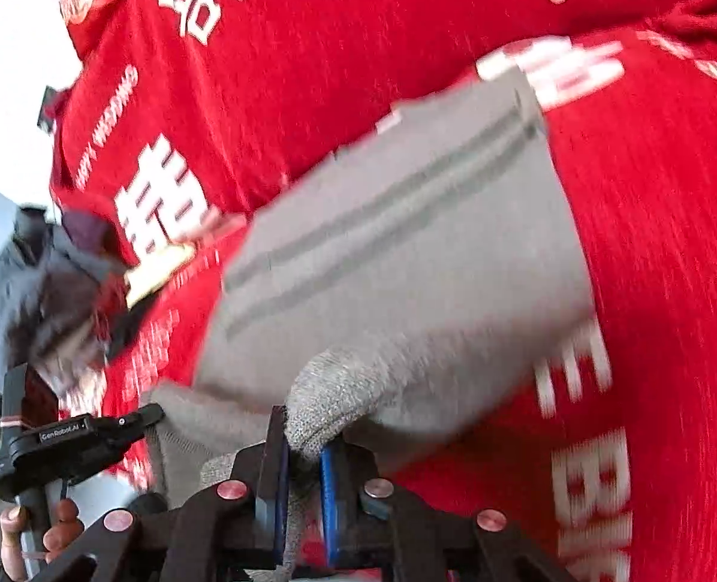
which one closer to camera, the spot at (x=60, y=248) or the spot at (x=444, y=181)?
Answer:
It looks like the spot at (x=444, y=181) is nearer.
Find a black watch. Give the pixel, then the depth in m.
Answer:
This image doesn't seem to have a black watch in it.
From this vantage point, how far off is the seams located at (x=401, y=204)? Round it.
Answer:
About 0.30 m from the camera.
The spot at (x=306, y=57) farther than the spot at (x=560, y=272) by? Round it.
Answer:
Around 0.27 m deeper.
